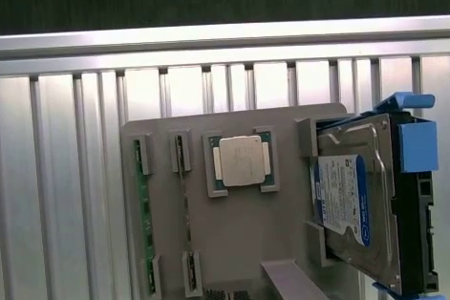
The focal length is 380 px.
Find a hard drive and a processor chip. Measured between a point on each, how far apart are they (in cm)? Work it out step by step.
Hard drive: pixel (351, 198), depth: about 25.7 cm
Processor chip: pixel (239, 160), depth: about 33.3 cm
Gap in the image plane: about 7.7 cm
Depth gap = 33.3 - 25.7 = 7.6 cm
Distance = sqrt(gap in the image plane^2 + depth gap^2) = sqrt(7.7^2 + 7.6^2) = 10.8 cm
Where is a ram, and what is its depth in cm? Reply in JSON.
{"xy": [141, 217], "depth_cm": 31.8}
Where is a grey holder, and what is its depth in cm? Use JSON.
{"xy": [224, 237], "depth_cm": 34.9}
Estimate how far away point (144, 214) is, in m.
0.328
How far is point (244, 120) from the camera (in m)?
0.346
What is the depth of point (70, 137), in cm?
34.9
